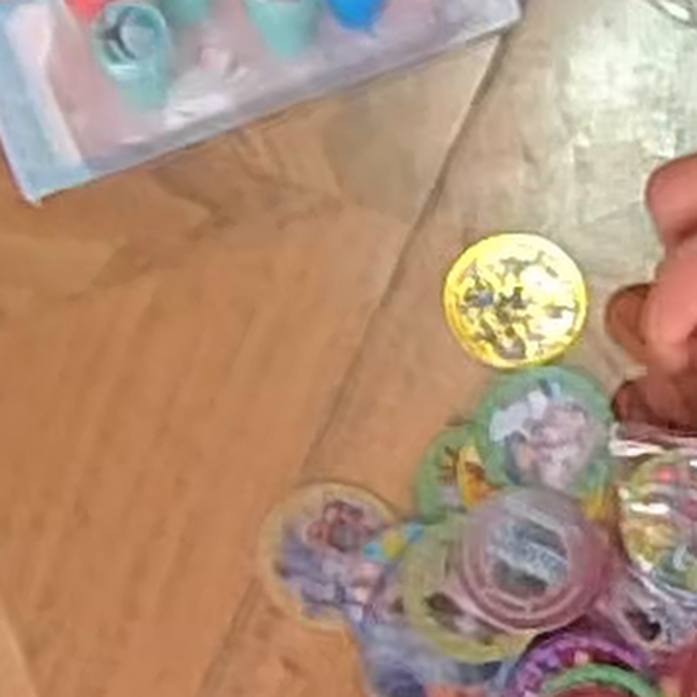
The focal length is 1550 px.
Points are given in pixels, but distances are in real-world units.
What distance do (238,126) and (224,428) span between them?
4.14 inches

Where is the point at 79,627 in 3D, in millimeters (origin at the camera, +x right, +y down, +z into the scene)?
(-83, 86, 476)

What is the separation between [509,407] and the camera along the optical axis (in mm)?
493

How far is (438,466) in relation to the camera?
485 millimetres

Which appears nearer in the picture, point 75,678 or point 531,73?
point 75,678

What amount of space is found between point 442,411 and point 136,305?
10.5 centimetres

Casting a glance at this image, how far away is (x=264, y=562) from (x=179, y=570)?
2.6 cm

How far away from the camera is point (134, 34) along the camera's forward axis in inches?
19.56

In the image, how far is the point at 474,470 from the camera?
0.48 meters

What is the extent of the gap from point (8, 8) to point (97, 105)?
51 mm

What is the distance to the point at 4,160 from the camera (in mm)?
523

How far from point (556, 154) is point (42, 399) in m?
0.19

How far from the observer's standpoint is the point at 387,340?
1.655ft

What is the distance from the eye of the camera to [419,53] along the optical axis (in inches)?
21.17

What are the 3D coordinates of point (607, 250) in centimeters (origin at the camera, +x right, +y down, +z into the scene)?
(8.5, -3.2, 51.1)

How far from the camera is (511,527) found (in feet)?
1.55

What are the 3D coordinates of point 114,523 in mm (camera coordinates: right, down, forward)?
(-73, 55, 487)

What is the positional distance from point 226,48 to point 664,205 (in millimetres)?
165

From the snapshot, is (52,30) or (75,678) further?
(52,30)

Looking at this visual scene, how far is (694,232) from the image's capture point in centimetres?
45.4
